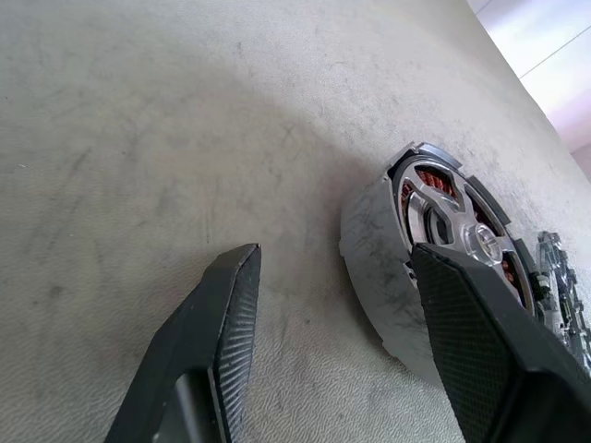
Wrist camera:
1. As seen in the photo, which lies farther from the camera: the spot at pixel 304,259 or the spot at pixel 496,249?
the spot at pixel 496,249
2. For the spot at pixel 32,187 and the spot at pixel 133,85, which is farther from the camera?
the spot at pixel 133,85
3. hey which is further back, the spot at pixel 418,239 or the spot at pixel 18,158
the spot at pixel 418,239
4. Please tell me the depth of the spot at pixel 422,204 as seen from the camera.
~13.8 centimeters
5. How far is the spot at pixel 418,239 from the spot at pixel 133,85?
~10.3 centimeters
